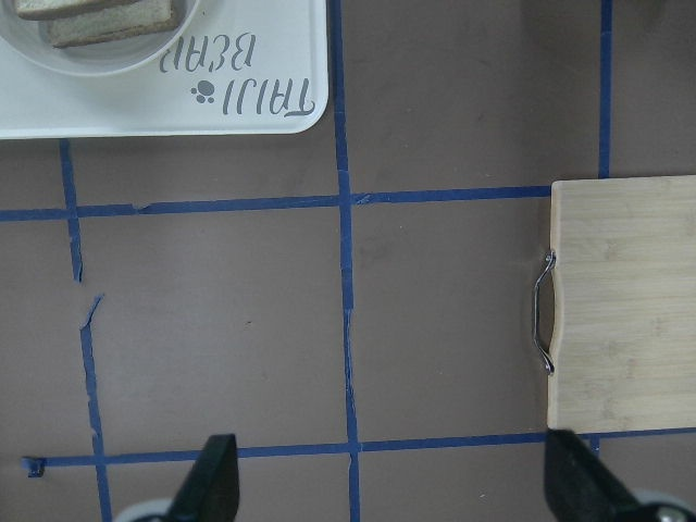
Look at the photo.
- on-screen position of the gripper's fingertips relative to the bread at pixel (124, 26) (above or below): Below.
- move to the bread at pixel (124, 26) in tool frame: 19.7 cm left, 22.0 cm up, 27.7 cm forward.
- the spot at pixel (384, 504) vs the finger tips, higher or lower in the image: Lower.
